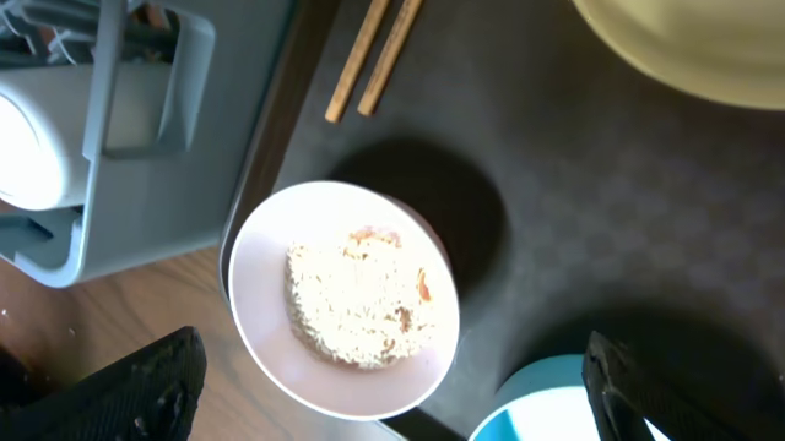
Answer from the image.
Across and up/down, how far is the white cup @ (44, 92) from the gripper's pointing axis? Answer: Left: 135 millimetres, up: 52 millimetres.
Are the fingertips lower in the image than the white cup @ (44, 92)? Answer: Yes.
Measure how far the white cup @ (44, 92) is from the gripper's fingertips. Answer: Around 170 millimetres.
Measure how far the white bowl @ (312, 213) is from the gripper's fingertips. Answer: Around 134 millimetres.
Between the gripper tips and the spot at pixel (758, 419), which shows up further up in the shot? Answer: The gripper tips.
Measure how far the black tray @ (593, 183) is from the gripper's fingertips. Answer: Around 140 millimetres.
